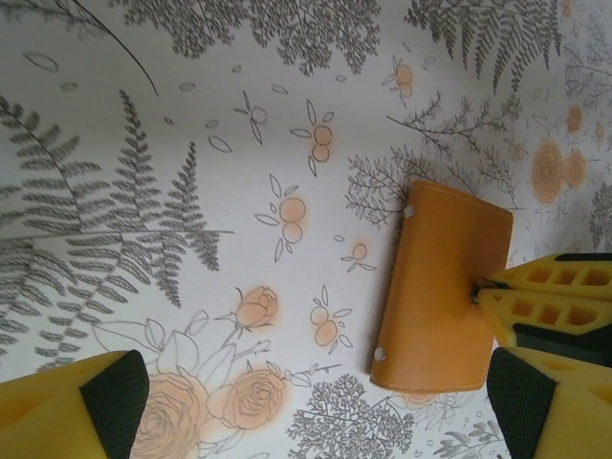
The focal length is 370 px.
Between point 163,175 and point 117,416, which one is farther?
point 163,175

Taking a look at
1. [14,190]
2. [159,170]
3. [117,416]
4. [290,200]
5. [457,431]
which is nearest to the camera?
[117,416]

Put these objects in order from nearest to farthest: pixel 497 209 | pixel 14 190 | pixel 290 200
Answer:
pixel 14 190
pixel 290 200
pixel 497 209

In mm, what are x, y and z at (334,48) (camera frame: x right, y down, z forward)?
(11, -83, 169)

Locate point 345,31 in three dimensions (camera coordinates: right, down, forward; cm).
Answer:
(1.7, -9.2, 17.1)

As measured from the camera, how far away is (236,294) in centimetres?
15.3

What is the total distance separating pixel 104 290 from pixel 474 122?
0.702ft

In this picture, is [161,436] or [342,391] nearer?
[161,436]

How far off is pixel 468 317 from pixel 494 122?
124 mm

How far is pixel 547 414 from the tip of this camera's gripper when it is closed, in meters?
0.050

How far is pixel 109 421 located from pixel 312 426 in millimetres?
121

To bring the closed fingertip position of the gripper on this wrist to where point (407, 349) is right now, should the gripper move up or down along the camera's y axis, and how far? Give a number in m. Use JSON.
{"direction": "down", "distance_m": 0.024}

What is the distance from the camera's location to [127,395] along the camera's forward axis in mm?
85

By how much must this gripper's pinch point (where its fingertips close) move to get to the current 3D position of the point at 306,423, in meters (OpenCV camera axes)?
(-0.003, 0.057, 0.081)

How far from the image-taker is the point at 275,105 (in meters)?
0.156

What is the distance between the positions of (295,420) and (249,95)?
0.476 feet

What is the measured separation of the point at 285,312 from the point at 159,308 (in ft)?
0.175

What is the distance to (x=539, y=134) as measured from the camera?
0.860 ft

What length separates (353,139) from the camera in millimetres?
178

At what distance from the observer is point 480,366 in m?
0.211

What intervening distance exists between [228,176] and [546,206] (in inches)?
9.56

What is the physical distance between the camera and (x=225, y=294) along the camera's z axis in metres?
0.150

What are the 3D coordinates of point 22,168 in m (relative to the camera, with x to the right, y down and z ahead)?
(-0.088, -0.019, 0.114)

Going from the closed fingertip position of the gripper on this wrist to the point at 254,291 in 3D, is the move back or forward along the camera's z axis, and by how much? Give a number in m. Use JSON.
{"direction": "forward", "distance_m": 0.063}

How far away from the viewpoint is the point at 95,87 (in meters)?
0.122

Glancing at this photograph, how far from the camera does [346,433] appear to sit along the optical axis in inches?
7.41
